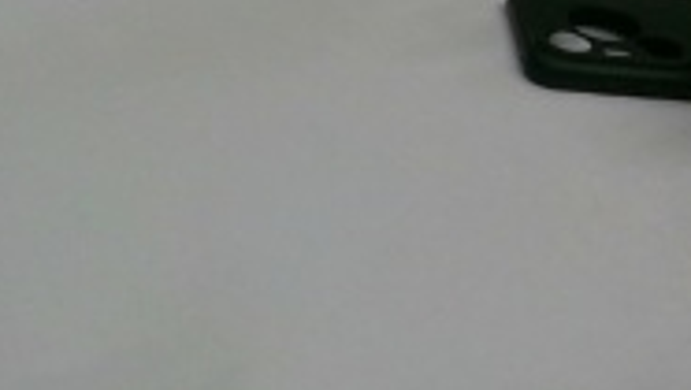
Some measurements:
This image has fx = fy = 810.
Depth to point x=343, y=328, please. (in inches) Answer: Approx. 8.4 inches.
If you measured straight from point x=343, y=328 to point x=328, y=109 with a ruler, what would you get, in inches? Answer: Approx. 4.1 inches.
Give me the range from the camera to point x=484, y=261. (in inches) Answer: Approx. 9.4 inches.
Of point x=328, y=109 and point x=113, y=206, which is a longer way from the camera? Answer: Point x=328, y=109.
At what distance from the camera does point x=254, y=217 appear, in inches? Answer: Approx. 9.6 inches.
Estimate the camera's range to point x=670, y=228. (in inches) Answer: Approx. 10.1 inches.
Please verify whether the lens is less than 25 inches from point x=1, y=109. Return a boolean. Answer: True
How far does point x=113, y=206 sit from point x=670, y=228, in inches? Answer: Approx. 6.8 inches.
